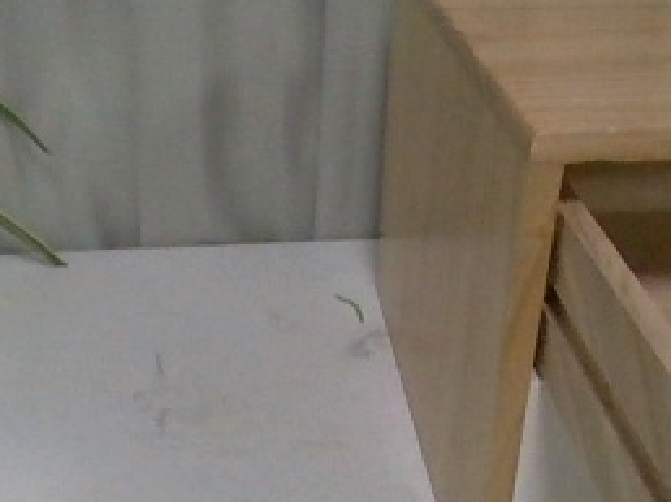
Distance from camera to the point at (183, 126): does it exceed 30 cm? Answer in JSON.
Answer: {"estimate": true}
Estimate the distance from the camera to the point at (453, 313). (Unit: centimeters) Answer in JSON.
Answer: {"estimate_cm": 43.2}
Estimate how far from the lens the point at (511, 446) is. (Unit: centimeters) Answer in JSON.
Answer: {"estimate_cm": 38.2}
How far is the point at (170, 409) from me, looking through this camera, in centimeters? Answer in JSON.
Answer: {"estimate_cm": 53.9}
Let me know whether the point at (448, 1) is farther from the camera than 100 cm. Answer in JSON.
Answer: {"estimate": false}
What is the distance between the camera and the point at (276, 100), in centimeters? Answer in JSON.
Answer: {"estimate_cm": 65.3}
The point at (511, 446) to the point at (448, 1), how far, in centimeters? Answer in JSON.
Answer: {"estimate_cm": 19.2}
